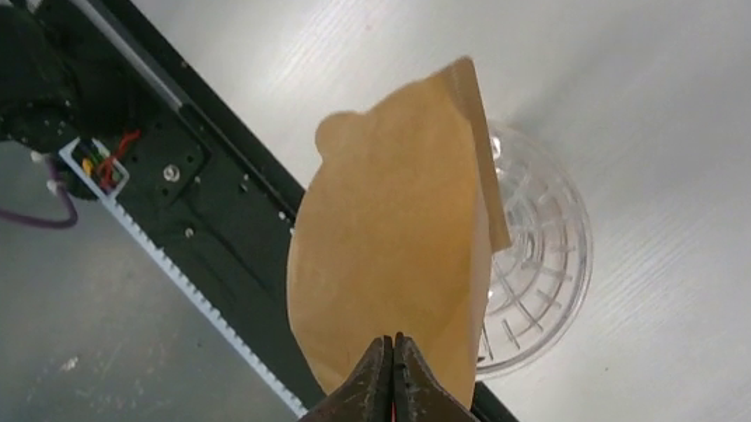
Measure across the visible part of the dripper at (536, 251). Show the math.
True span ≈ 16.8 cm
Endpoints: (532, 360), (542, 143)
Apparent span = √((542 − 532)² + (360 − 143)²) = 217 px
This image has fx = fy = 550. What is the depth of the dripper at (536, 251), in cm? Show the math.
Depth = focal length × true span ÷ apparent span = 550 × 16.8 ÷ 217 = 42.6 cm
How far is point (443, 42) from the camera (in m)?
0.396
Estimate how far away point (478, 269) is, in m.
0.171
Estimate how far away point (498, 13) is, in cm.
38.2
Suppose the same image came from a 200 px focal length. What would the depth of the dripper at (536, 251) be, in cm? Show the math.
Depth = focal length × true span ÷ apparent span = 200 × 16.8 ÷ 217 = 15.5 cm
